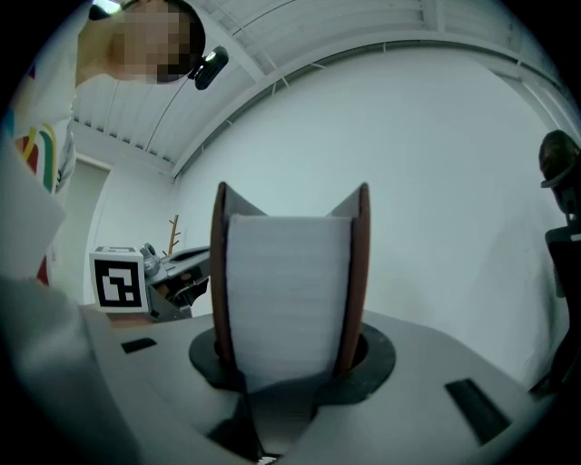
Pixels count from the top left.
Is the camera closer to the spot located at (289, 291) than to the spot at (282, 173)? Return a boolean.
True
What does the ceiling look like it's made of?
It looks like white corrugated metal panels with beams.
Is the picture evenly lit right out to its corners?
No, the corners are dark
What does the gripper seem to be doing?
Holding or gripping a pale, blocky object
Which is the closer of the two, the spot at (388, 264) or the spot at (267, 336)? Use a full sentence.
Comparing the spot at (388, 264) with the spot at (267, 336), the nearer to the camera is the spot at (267, 336).
